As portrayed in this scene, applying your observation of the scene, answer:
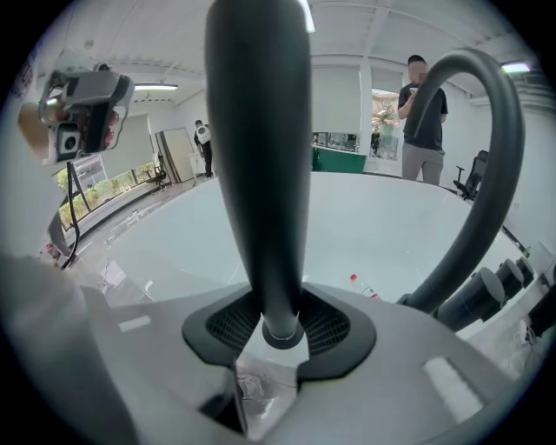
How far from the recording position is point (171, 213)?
44.5cm

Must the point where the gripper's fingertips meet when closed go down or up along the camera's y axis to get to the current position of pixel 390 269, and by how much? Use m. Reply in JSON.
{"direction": "down", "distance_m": 0.231}

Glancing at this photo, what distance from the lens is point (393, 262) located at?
586mm

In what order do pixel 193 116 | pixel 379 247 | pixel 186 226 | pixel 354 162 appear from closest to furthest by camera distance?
pixel 186 226 < pixel 379 247 < pixel 354 162 < pixel 193 116

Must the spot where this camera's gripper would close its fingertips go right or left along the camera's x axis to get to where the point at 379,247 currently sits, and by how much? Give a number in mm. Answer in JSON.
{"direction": "right", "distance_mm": 563}

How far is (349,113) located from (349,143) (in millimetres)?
692

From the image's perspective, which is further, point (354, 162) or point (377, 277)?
point (354, 162)

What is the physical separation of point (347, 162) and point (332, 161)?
0.979 feet

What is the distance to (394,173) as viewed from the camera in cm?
242.6

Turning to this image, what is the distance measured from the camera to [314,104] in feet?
7.621

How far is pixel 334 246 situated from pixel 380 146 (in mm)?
3090

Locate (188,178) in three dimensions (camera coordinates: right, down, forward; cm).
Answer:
(-299.9, -131.6, 362.7)

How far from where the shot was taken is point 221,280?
0.604 meters

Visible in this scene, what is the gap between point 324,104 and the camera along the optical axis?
88.97 inches

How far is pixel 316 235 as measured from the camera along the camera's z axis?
2.364ft

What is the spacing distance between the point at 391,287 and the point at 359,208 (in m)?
0.451

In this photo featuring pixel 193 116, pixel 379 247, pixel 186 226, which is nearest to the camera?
pixel 186 226

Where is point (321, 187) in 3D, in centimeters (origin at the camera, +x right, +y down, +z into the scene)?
(20.9, -16.7, 66.0)

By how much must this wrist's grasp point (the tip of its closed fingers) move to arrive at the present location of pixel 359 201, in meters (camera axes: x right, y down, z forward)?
(0.419, -0.148, 0.521)

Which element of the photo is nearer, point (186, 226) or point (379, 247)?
point (186, 226)

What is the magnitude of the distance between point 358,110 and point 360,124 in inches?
12.48

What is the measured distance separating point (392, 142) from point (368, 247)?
3140 millimetres

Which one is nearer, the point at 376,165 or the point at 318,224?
the point at 318,224

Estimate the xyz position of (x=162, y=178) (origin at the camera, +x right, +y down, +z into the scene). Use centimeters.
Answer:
(-342.8, -117.3, 292.2)

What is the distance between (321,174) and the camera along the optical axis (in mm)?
652

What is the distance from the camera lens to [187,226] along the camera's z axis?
1.669 ft

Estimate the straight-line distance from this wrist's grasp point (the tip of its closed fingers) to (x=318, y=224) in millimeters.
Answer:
640
